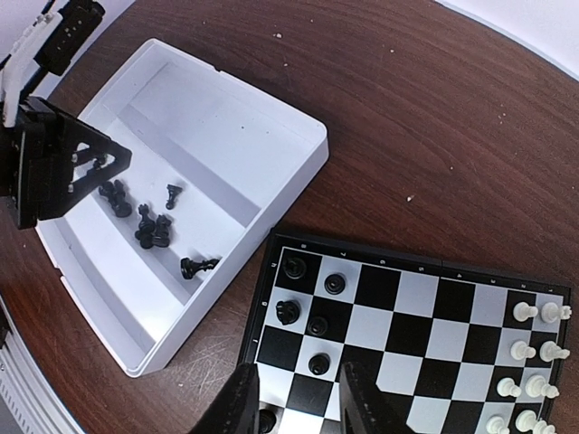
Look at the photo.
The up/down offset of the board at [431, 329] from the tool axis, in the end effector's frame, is 77mm down.
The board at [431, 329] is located 159mm from the end effector's fingertips.
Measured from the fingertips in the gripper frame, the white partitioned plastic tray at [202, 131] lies 99mm to the left, 45mm up and 253mm forward.
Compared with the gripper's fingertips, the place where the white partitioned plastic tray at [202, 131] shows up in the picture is higher.
